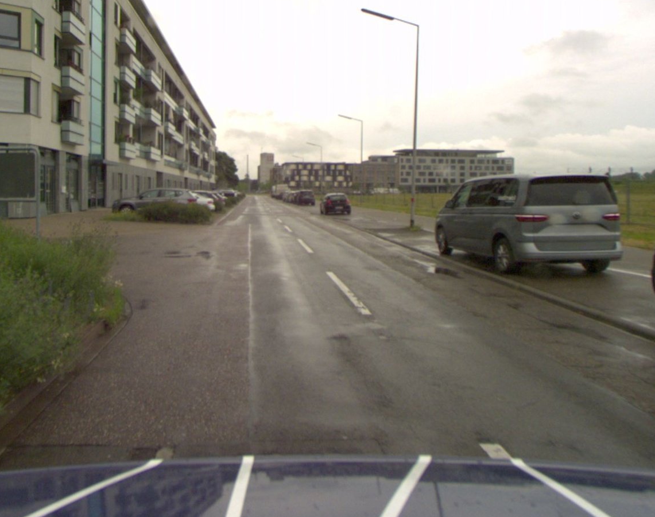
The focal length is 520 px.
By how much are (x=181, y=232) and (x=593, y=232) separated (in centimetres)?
1407

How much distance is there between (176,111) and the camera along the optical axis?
62.2 meters

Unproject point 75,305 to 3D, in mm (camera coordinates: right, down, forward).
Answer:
(-2816, 530, 5537)

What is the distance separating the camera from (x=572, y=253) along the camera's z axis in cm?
985

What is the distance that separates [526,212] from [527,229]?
0.99ft

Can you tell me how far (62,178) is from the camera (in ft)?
80.8

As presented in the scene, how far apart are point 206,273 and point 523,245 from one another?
580cm

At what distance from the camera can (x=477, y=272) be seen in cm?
1127

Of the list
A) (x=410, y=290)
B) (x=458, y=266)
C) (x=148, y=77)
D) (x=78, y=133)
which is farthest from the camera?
(x=148, y=77)

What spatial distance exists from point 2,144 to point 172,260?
14387 mm

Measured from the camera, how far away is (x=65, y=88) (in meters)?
24.1

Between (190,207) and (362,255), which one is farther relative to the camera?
(190,207)

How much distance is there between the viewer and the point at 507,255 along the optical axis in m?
10.4

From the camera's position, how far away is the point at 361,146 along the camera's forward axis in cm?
5086

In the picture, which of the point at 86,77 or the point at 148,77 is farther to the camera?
the point at 148,77

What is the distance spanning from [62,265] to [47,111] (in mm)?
20820

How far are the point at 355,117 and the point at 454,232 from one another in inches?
1574

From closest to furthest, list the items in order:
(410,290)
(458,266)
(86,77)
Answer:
(410,290) < (458,266) < (86,77)

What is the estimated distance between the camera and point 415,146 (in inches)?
844

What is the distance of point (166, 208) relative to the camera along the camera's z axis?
22.4m

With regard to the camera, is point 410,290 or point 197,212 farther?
point 197,212

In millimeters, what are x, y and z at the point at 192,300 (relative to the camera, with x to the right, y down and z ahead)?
(-2066, 627, 7724)

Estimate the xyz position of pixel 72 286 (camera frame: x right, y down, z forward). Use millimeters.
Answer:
(-2664, 298, 5147)
